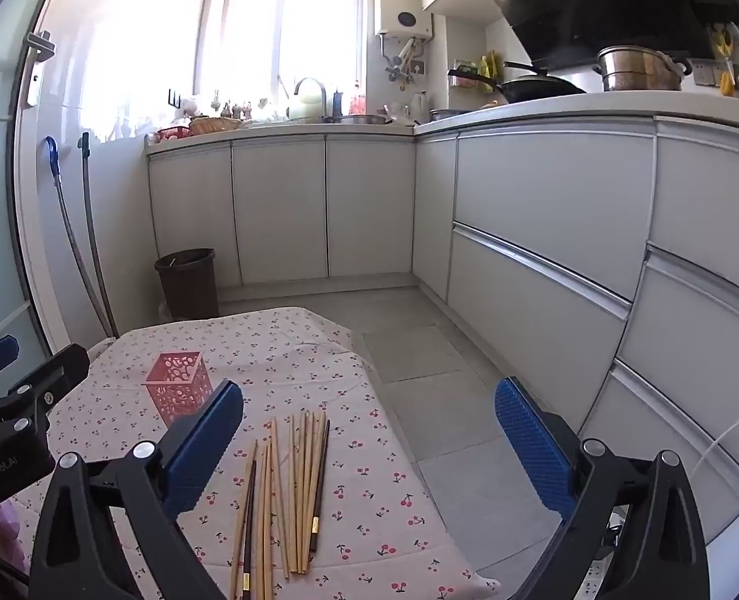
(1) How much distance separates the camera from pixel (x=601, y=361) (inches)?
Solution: 19.0 inches
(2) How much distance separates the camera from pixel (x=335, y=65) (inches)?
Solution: 61.2 inches
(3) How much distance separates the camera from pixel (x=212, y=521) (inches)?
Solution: 9.8 inches
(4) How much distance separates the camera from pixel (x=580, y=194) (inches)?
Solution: 19.5 inches
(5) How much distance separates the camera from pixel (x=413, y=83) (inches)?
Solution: 62.6 inches
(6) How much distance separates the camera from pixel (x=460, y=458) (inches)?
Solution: 24.8 inches
